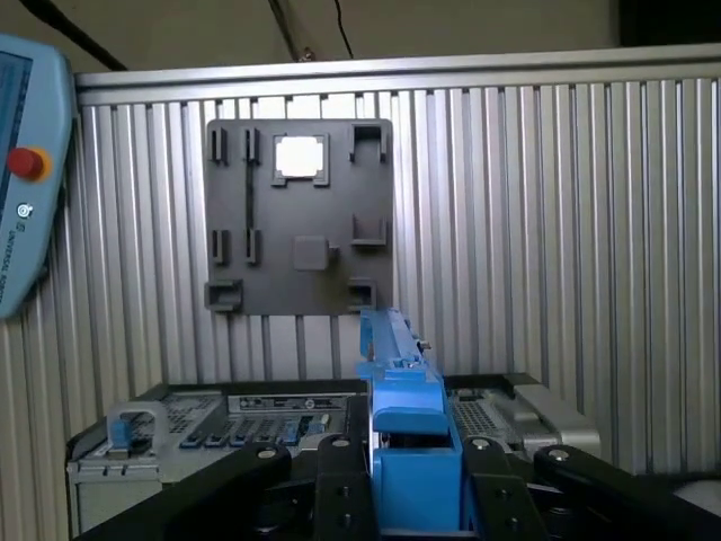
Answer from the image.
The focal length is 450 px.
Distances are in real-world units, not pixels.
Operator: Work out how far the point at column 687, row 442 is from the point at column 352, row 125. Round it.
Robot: approx. 53 centimetres
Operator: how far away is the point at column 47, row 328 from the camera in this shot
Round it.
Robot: approx. 50 centimetres
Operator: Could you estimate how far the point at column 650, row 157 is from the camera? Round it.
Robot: approx. 51 centimetres
